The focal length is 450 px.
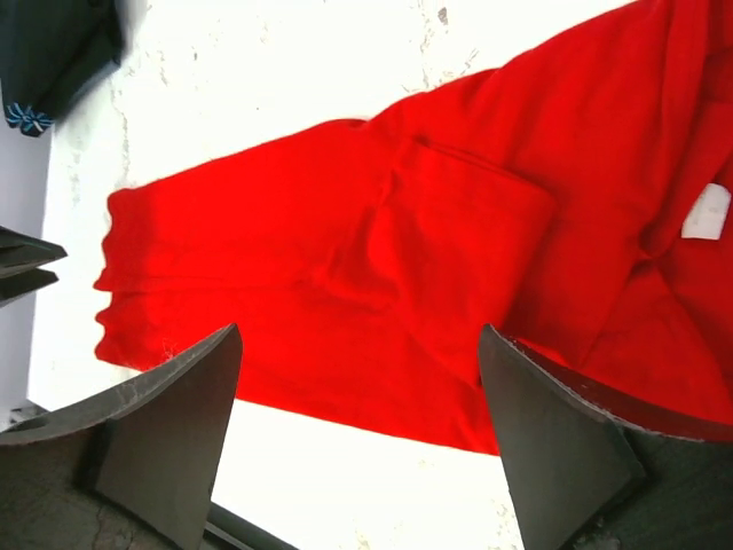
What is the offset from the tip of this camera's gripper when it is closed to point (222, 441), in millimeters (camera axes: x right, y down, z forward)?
(-38, 26, -23)

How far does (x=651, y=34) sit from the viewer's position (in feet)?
0.683

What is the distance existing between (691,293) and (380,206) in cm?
17.5

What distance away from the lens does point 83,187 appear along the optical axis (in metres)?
0.622

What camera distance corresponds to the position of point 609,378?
0.703 ft

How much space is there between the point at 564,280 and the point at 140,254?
1.460ft

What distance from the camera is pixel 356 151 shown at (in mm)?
317

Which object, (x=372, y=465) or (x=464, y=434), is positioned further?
(x=372, y=465)

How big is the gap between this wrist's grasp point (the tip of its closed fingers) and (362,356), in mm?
164

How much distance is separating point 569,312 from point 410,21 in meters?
0.224

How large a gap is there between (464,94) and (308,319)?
0.189 meters

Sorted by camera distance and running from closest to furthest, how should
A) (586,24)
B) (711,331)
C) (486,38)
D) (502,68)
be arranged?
(711,331), (586,24), (502,68), (486,38)

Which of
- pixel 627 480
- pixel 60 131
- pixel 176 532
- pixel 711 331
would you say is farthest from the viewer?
pixel 60 131

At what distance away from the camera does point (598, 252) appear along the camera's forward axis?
8.58 inches

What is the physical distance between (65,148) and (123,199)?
0.771ft

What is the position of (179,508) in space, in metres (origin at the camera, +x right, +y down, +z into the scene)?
(-0.041, 0.052, 0.099)

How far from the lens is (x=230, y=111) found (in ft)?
1.396

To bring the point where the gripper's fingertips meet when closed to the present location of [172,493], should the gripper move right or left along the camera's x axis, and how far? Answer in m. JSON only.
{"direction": "left", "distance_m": 0.039}

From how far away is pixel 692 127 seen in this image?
0.200 metres

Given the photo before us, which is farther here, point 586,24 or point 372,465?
point 372,465

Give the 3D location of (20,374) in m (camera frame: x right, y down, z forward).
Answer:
(-0.567, 0.161, 0.729)

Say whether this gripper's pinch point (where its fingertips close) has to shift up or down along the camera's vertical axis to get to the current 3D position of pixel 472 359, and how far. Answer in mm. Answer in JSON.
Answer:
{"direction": "down", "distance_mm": 24}

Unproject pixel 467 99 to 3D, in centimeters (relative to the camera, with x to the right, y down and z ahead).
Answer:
(6.2, -10.6, 26.7)

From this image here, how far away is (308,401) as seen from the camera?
1.105 ft

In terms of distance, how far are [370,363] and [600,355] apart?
0.469ft

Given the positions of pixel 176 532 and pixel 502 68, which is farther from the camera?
pixel 502 68

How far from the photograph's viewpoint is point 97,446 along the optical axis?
0.069 m
